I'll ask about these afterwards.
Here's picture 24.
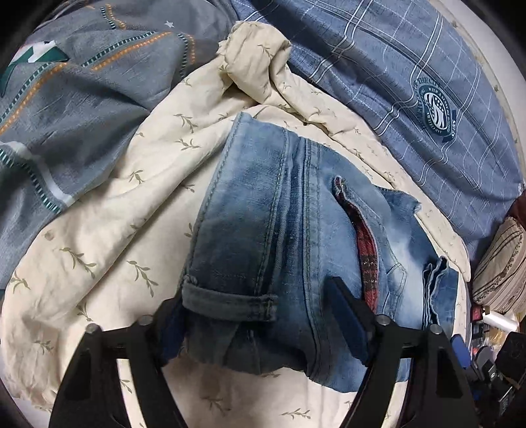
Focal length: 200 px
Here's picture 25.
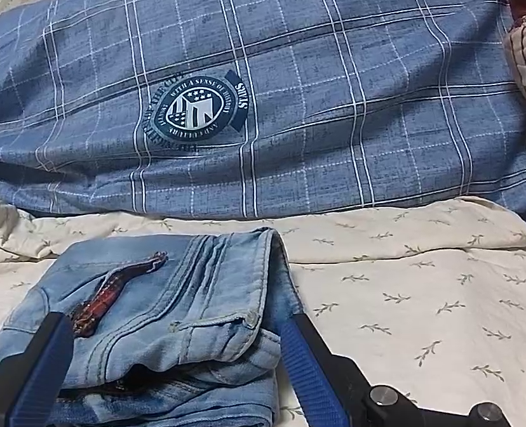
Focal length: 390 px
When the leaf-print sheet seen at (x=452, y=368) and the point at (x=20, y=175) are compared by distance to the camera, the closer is the leaf-print sheet seen at (x=452, y=368).
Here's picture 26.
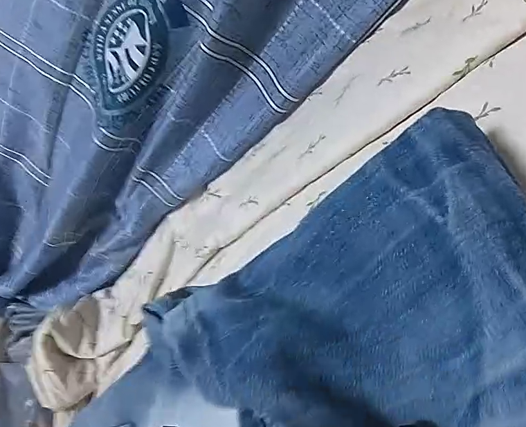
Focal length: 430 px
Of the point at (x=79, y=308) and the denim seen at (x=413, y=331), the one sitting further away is the point at (x=79, y=308).
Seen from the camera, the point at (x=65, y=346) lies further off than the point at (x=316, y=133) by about 17.1cm.
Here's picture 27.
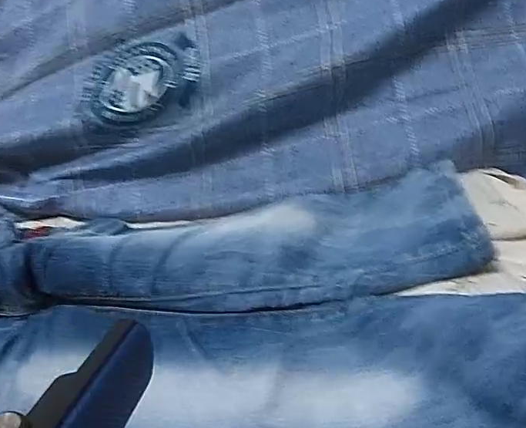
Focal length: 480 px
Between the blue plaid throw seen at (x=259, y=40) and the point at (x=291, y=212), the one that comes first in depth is the point at (x=291, y=212).
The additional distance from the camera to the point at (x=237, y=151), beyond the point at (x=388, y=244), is 14.5cm.
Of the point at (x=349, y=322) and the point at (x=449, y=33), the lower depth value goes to the point at (x=349, y=322).
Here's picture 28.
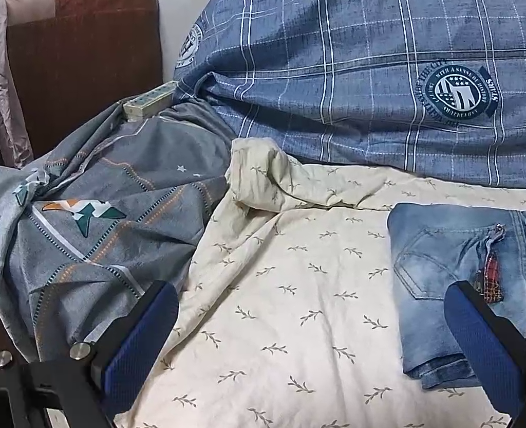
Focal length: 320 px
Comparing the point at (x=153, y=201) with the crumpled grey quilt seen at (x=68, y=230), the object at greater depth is the point at (x=153, y=201).
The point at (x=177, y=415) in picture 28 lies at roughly 23.4cm from the camera.
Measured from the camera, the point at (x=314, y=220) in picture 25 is 49.9cm away.
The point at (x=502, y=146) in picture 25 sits 49.3cm from the camera.
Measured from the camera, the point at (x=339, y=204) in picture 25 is 50.6cm away.
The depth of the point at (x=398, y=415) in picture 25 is 7.5cm.
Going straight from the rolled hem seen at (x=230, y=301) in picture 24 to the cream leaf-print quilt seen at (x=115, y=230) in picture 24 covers 8.3cm.
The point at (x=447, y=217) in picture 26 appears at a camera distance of 12.4cm.
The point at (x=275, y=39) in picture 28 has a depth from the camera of 52.2cm.
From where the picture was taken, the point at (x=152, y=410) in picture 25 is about 20.2cm away.
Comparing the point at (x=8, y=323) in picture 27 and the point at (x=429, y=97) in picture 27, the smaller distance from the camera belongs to the point at (x=8, y=323) in picture 27.
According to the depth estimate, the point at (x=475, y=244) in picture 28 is 26.9cm from the camera.
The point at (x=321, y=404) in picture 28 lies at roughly 23.1cm from the camera.
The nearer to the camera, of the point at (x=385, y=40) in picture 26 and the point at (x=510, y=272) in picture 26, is the point at (x=510, y=272) in picture 26.
